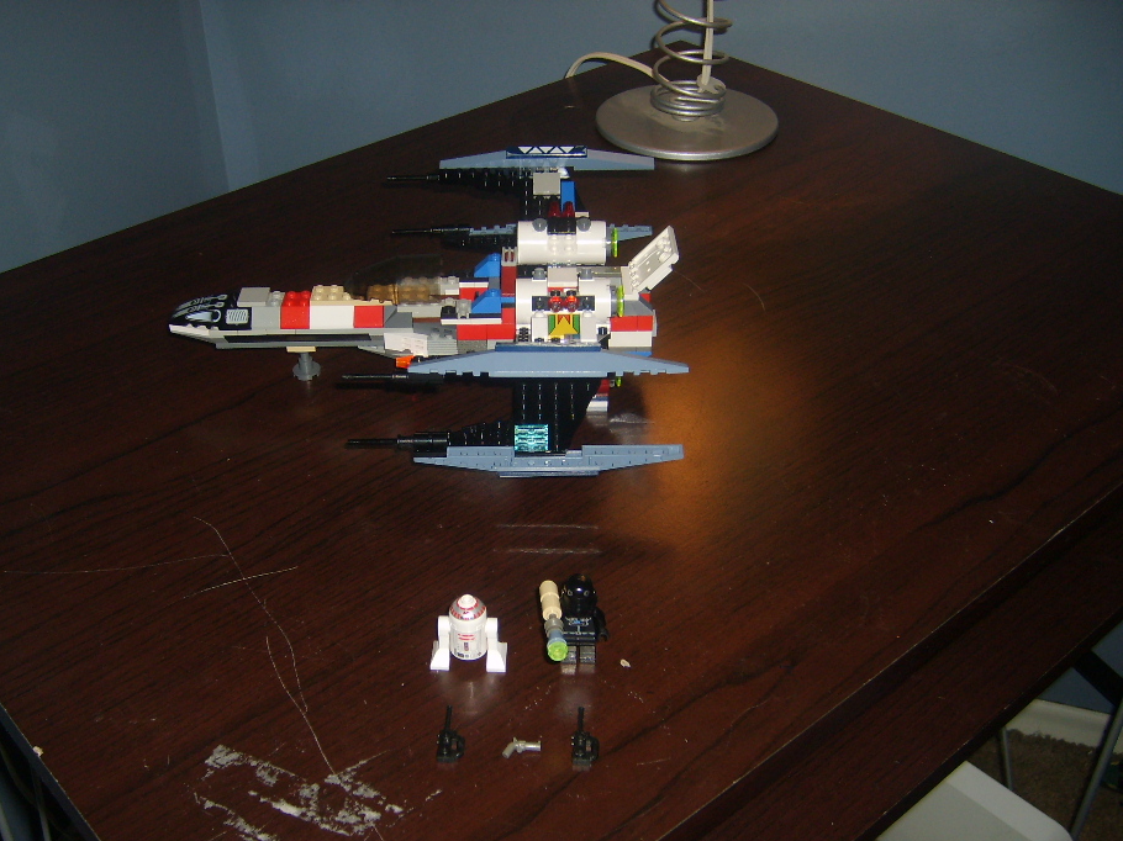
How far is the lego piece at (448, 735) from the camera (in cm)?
51.9
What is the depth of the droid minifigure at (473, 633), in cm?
54.4
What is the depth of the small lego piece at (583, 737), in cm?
51.7
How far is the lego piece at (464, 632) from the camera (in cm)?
54.4
